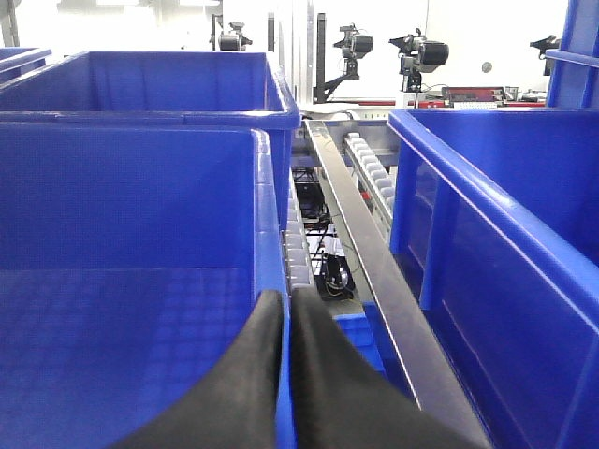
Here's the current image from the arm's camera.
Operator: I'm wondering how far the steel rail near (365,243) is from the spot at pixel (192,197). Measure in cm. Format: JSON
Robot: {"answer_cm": 20.2}
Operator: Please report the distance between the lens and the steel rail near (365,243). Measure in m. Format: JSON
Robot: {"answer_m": 0.525}
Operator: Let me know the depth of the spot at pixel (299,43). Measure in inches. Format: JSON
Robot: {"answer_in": 85.2}
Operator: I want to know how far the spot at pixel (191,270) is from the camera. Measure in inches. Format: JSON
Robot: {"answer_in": 19.2}
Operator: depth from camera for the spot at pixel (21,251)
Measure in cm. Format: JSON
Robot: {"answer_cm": 47.1}
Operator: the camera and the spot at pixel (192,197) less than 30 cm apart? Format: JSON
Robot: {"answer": false}
